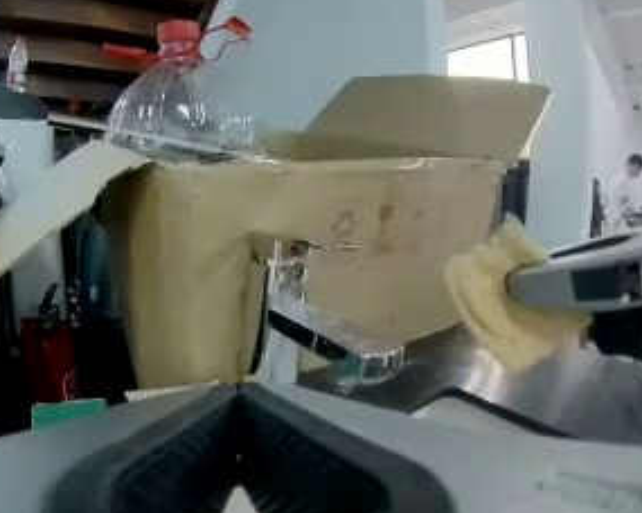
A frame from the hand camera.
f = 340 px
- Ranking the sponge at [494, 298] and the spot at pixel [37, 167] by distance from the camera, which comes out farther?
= spot at pixel [37, 167]
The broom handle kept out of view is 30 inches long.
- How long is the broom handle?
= The broom handle is 30 inches long.
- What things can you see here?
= I can see an open cardboard box, a large clear plastic bottle, a metal faucet, a yellowish sponge held by a gripper, a metal sink surface and a person in the background.
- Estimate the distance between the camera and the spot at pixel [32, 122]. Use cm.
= 75.0
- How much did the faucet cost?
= I can't tell from a photo.
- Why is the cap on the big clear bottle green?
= The cap on the big clear bottle is actually red, not green.
